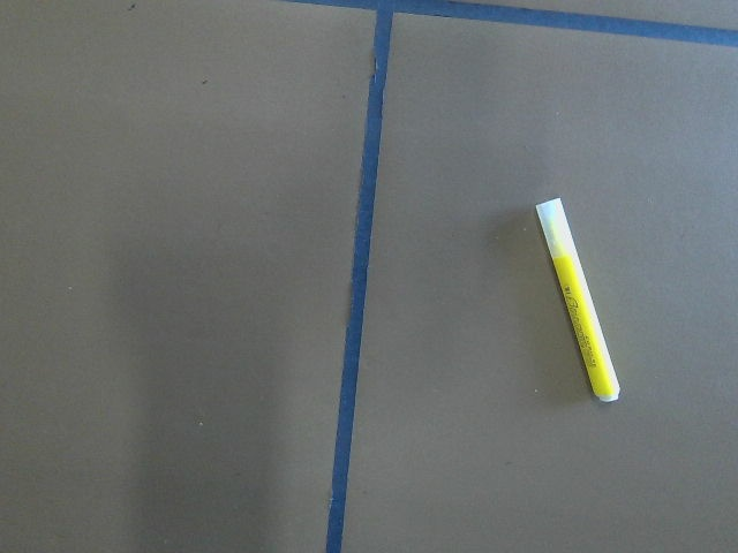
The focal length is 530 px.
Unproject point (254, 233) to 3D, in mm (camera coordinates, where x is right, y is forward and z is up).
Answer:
(-74, 339, 26)

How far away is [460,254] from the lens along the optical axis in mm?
340

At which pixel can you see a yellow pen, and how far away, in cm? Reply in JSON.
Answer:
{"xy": [577, 301], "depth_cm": 33.3}

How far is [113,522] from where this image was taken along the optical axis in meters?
0.345

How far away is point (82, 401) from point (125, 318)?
0.199 ft

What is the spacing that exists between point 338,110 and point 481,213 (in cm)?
11.2

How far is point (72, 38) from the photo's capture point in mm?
334

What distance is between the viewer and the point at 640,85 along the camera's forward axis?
1.106 ft

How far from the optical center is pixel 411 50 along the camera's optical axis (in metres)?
0.336

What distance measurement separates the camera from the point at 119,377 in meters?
0.341

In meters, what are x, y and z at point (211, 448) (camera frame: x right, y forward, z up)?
(-0.102, 0.343, -0.112)

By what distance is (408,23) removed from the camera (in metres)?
0.335

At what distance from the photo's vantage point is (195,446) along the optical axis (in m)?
0.343

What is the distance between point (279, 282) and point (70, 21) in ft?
0.690

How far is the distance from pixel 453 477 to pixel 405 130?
0.738ft
